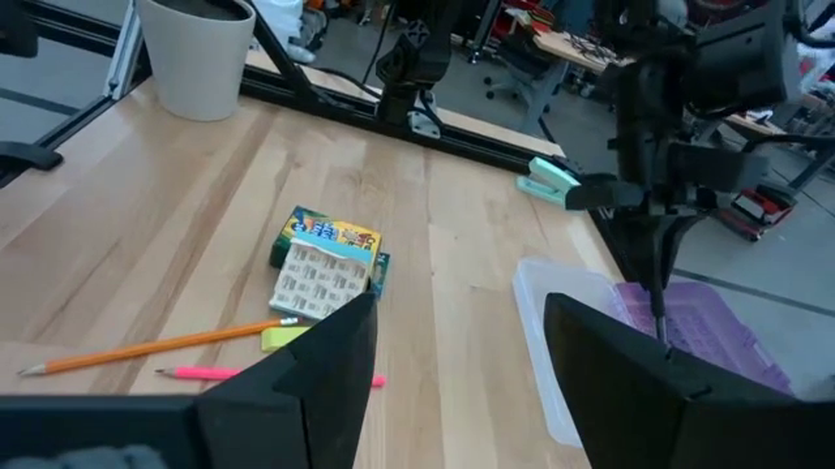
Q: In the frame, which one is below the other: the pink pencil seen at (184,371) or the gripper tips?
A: The pink pencil seen at (184,371)
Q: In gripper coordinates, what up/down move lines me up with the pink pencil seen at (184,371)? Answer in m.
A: Down: 0.15 meters
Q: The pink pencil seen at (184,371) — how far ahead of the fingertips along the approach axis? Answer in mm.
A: 159 millimeters
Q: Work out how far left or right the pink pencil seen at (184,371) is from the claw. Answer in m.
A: Left: 0.18 meters
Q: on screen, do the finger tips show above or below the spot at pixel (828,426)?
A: Above
